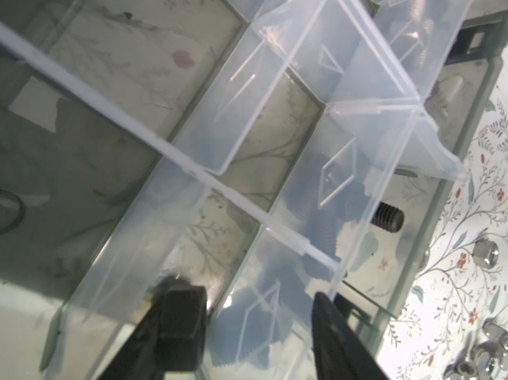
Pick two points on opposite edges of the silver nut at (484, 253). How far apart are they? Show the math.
Real size ~ 2.8 cm
Edge pixels: (481, 267), (489, 239)
Apparent size = sqrt((489 - 481)**2 + (267 - 239)**2) = 29 px
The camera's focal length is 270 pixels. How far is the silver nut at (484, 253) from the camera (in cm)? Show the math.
Distance = focal length * real size / apparent size = 270 * 2.8 / 29 = 26.1 cm
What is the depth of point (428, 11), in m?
0.138
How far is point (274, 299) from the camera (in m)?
0.117
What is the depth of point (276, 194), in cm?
15.6
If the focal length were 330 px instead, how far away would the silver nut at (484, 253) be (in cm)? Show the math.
Distance = focal length * real size / apparent size = 330 * 2.8 / 29 = 31.9 cm
